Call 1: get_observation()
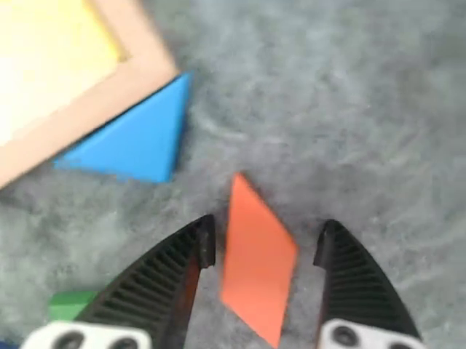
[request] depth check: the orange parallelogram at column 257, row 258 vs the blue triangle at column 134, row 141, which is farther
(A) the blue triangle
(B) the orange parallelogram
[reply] (B)
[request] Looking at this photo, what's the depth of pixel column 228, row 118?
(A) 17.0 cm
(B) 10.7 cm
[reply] (B)
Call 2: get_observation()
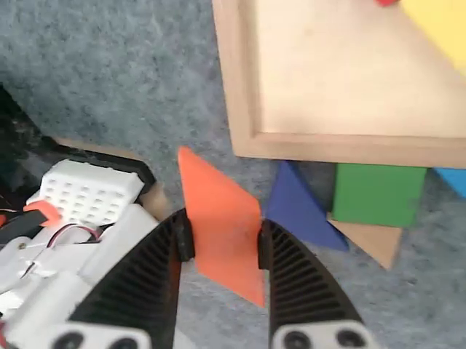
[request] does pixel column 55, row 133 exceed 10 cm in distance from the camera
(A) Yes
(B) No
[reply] (A)
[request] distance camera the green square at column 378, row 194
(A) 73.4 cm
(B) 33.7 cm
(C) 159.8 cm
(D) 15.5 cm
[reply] (D)
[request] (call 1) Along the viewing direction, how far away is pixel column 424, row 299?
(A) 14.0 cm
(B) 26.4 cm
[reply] (A)
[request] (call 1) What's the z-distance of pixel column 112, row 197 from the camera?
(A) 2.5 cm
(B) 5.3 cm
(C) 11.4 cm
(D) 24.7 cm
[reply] (C)
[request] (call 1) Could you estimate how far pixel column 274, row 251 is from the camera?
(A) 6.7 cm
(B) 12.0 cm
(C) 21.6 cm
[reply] (B)
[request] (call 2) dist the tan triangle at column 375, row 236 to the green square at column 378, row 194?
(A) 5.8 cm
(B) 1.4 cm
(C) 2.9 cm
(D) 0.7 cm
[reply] (C)
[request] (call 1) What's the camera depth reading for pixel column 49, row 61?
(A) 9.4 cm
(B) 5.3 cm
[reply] (A)
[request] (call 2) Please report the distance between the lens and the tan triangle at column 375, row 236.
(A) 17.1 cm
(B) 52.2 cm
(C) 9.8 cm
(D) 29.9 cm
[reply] (A)
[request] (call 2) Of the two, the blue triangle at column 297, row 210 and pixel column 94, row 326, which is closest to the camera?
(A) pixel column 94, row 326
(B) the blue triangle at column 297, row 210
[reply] (A)
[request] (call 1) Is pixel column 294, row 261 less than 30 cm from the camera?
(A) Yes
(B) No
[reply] (A)
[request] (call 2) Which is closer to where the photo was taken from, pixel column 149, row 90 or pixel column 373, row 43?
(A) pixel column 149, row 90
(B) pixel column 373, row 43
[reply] (B)
